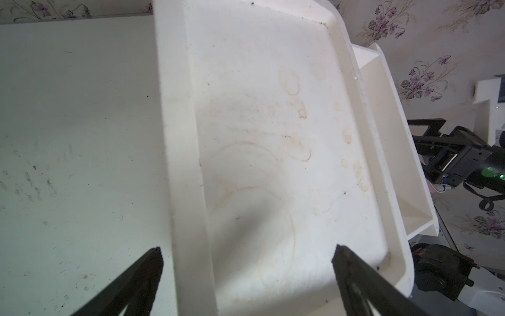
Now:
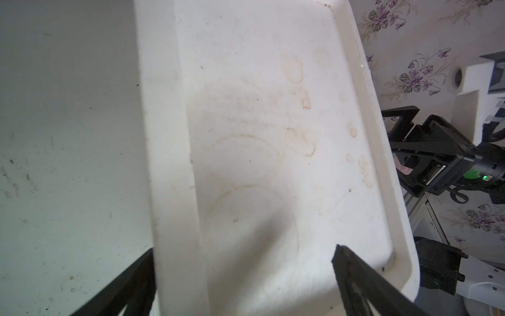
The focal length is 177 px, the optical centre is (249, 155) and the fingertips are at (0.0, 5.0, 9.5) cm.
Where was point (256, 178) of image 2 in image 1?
[256, 180]
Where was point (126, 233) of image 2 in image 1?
[135, 235]
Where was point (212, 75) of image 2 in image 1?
[217, 90]
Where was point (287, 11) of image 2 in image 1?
[285, 31]
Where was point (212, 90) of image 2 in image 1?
[218, 104]
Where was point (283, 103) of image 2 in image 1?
[281, 113]
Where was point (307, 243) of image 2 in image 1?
[303, 241]
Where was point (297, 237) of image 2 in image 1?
[294, 235]
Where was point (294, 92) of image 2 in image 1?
[291, 103]
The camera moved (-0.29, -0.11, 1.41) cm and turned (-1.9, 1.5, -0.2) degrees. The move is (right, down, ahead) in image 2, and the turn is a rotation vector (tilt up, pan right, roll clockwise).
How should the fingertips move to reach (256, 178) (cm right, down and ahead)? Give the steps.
Match in image 1: (256, 180)
Lens distortion: small
Without the rotation = (256, 180) rotated by (1.9, -1.5, 0.2) degrees = (251, 174)
Parallax in x = 251 − 256 = -5 px, too small to triangulate
Depth by eye ≈ 11.2 cm
Right of the camera ≈ 0.4 cm
Down from the camera ≈ 1.3 cm
From the fingertips = (right, down, depth) − fingertips = (0.4, 1.3, 11.2) − (0.0, 5.0, 9.5) = (0.4, -3.7, 1.7) cm
Between the fingers? no
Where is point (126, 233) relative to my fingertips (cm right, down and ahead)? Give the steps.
Match in image 1: (135, 235)
Lens distortion: small
Without the rotation = (135, 235) rotated by (1.9, -1.5, 0.2) degrees = (130, 229)
Parallax in x = 130 − 126 = 4 px, too small to triangulate
Depth by eye ≈ 27.5 cm
Right of the camera ≈ -19.2 cm
Down from the camera ≈ 11.3 cm
From the fingertips = (right, down, depth) − fingertips = (-19.2, 11.3, 27.5) − (0.0, 5.0, 9.5) = (-19.2, 6.3, 18.0) cm
Between the fingers? no
